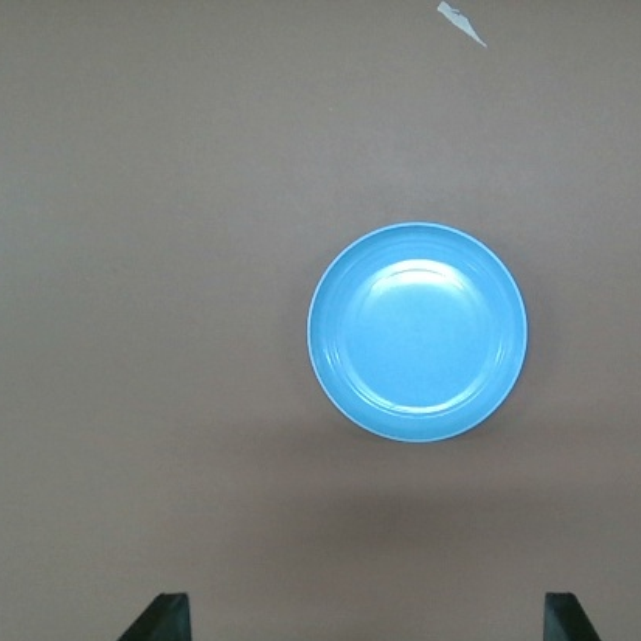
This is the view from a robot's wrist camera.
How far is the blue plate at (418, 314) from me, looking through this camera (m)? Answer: 0.556 meters
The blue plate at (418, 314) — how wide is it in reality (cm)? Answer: 19.7 centimeters
